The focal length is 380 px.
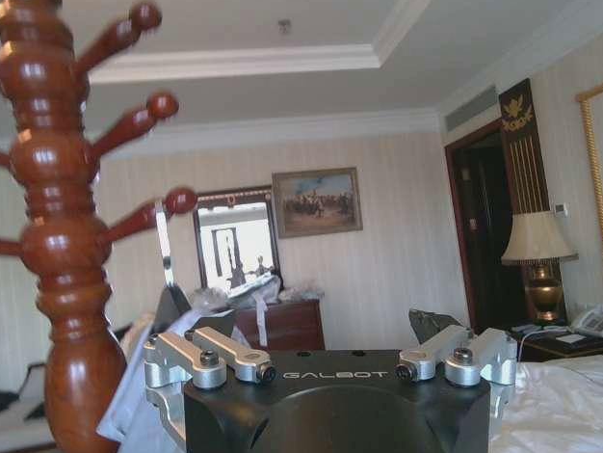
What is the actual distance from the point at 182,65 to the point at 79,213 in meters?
2.402

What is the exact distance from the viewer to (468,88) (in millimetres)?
3322

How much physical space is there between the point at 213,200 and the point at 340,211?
1189 mm

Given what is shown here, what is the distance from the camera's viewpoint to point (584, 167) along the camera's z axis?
2.342 m

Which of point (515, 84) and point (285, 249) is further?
point (285, 249)

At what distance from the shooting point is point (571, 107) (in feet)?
7.802

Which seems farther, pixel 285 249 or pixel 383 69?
pixel 285 249

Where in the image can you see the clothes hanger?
(165, 247)

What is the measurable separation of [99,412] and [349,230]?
332.8 centimetres

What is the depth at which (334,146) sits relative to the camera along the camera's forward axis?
3692 mm

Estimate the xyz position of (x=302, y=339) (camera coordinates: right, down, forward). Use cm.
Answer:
(1.2, 90.3, 301.6)

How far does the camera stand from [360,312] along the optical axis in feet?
11.847

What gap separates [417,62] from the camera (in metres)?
2.772

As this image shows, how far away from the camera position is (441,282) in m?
3.762

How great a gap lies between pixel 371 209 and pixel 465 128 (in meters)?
1.127

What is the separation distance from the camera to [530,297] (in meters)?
2.516

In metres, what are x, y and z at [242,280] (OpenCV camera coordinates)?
(-0.528, 0.487, 3.392)

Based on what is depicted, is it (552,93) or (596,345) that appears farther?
(552,93)
